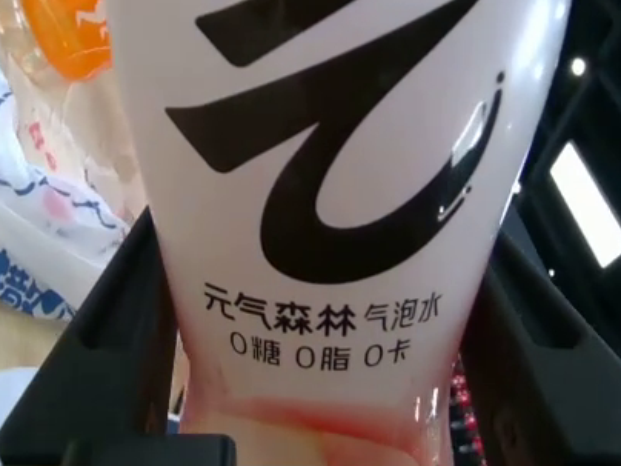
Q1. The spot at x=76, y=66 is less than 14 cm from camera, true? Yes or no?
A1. no

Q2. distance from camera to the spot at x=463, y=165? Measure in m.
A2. 0.069 m

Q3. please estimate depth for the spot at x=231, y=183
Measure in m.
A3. 0.068 m

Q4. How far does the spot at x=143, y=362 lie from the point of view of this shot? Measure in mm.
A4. 77 mm

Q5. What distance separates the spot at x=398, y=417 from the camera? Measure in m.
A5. 0.093 m

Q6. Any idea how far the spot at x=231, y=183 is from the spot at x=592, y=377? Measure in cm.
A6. 6.0 cm

